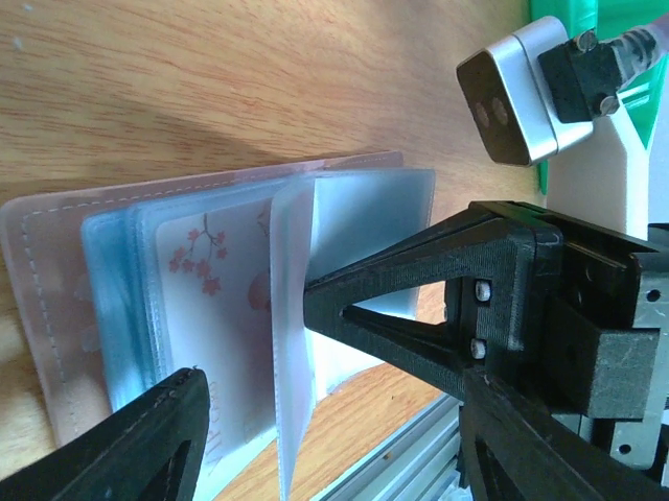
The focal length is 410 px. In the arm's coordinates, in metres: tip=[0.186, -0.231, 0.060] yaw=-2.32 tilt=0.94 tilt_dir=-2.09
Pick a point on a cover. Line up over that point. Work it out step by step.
Cover: pixel (47, 304)
Going straight down, the gripper lands at: (219, 337)
Gap right in the image ≈ -0.037 m
Gap up in the image ≈ 0.021 m
Image right, in the arm's axes = (cos(yaw), sin(yaw)) = (cos(-2.32), sin(-2.32)) = (-0.681, -0.732)
Image up, in the arm's axes = (-sin(yaw), cos(yaw)) = (0.732, -0.681)
Move = gap right × image right + gap up × image up = -0.037 × (-0.681, -0.732) + 0.021 × (0.732, -0.681) = (0.041, 0.013) m
Goal = tip + move = (0.186, -0.231) + (0.041, 0.013) = (0.227, -0.218) m
Length of the move = √(0.041² + 0.013²) = 0.043 m
Lined up before moving (within 0.02 m)? 0.043 ≥ 0.02, so no
